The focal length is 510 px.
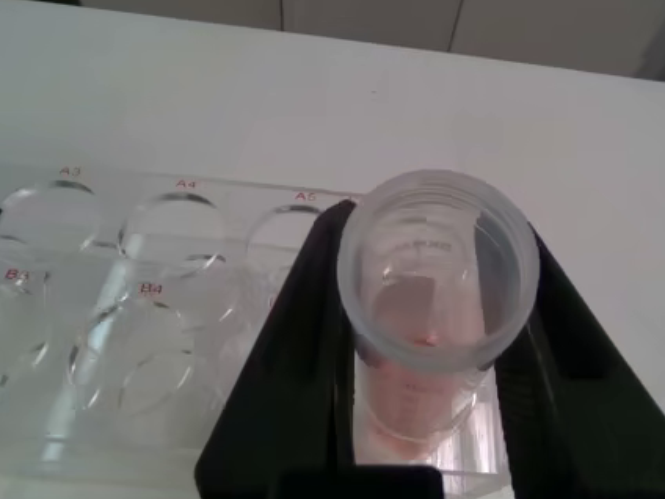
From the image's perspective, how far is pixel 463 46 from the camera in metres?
1.119

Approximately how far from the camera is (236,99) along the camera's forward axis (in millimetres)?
274

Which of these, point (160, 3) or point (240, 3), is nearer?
point (160, 3)

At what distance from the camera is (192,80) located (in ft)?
0.917

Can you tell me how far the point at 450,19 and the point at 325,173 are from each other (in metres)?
1.004

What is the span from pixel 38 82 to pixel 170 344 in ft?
0.691

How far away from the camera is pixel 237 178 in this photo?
249 mm

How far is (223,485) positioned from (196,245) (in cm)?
9.3

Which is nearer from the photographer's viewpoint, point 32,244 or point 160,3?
point 32,244

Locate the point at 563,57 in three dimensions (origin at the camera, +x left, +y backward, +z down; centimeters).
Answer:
(-44.7, -93.9, -37.1)

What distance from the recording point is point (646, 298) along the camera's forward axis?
0.218 metres

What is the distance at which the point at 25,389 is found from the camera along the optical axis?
14.0cm

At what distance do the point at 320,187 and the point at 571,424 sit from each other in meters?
0.191

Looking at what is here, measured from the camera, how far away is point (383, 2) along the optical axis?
109.5 cm

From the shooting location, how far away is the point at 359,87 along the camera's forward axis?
28.1 centimetres

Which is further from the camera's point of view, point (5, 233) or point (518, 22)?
point (518, 22)

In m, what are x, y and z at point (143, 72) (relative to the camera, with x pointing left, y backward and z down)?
(0.103, -0.282, -0.097)
